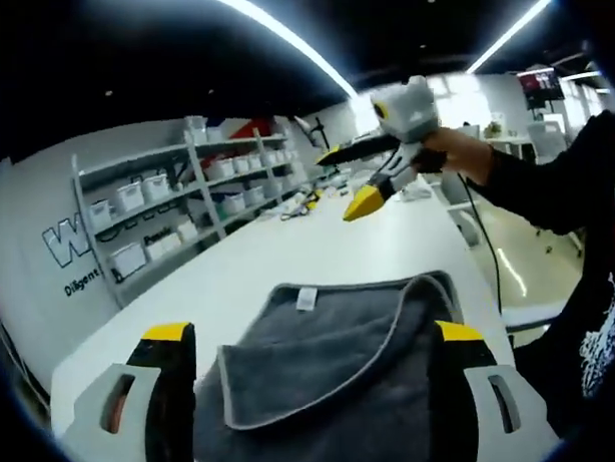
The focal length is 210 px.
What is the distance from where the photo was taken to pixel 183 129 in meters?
2.27

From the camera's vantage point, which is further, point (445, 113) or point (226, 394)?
point (445, 113)

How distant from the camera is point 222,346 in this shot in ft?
0.89

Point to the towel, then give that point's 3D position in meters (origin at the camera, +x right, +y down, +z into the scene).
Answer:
[336,363], at (0.033, 0.156, 0.216)

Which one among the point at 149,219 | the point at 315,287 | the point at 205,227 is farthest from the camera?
the point at 205,227

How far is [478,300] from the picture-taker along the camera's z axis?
8.80 inches

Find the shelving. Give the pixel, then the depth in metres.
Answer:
(225, 187), 3.497 metres

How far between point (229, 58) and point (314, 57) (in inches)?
46.75

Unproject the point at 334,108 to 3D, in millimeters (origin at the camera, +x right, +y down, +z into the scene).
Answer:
(746, -3477, 5333)

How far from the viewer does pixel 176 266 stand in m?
2.38

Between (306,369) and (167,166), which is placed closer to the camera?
(306,369)

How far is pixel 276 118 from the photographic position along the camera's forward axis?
486.1 cm

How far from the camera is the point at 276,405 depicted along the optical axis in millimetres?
173

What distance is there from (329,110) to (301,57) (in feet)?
9.22

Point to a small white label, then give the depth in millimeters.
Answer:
(305, 298), 371 millimeters

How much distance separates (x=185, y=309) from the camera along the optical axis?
50.2 centimetres

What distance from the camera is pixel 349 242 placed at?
1.972 ft

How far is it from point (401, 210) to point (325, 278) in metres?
0.42

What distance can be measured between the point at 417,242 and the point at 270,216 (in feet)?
3.51

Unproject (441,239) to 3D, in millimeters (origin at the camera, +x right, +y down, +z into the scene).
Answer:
(310, 18, 425)
